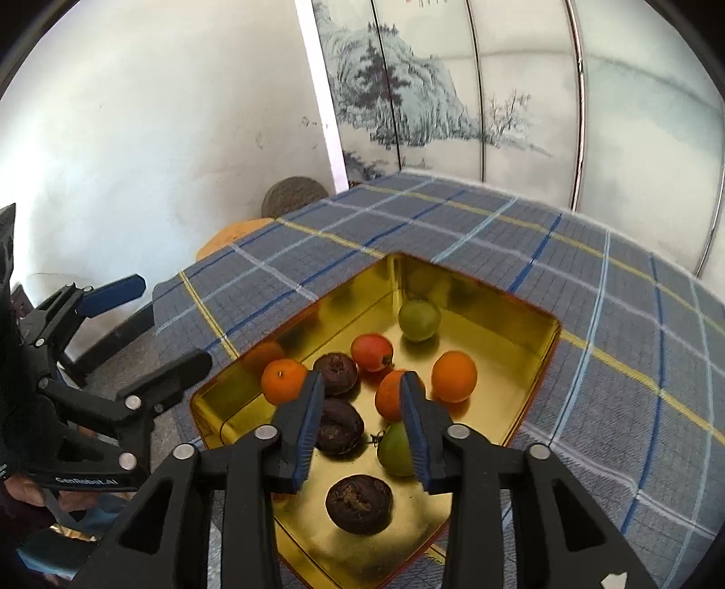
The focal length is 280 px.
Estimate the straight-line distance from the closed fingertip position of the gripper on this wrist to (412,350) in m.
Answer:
0.12

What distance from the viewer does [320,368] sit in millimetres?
210

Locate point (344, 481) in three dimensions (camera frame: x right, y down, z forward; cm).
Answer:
(-1.0, 10.2, 14.1)

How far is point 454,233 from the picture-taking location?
386 millimetres

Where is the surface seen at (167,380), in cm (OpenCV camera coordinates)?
(-8.7, 3.2, 10.0)

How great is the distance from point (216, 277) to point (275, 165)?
1.40m

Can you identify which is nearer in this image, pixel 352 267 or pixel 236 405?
pixel 236 405

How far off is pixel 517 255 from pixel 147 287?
178.1 cm

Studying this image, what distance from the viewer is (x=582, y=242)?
12.99 inches

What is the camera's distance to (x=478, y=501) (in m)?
0.05

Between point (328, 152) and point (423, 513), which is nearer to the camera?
point (423, 513)

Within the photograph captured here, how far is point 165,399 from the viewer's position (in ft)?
0.31

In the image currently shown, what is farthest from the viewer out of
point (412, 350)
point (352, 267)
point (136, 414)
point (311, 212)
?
point (311, 212)

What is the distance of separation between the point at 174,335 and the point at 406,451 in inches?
12.49

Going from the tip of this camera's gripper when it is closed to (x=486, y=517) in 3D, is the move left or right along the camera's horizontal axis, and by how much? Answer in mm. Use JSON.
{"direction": "right", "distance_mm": 25}

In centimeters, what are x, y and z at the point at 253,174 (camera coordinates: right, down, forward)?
(-64.1, -79.0, 143.1)

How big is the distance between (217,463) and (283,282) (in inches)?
11.86

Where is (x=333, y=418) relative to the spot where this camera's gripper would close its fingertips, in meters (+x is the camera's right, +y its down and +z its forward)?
(-0.019, 0.035, 0.040)

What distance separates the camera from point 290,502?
0.502 feet

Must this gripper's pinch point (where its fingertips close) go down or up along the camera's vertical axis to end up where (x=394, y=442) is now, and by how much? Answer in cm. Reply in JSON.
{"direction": "down", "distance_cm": 4.3}

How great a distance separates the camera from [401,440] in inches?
5.89

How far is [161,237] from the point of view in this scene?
1.25 meters

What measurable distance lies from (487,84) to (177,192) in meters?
1.58

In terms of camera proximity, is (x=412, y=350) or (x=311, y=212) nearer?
(x=412, y=350)

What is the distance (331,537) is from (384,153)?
160.5 centimetres

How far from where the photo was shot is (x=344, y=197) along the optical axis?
22.39 inches

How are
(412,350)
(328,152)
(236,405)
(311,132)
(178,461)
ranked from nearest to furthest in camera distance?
(178,461), (236,405), (412,350), (311,132), (328,152)
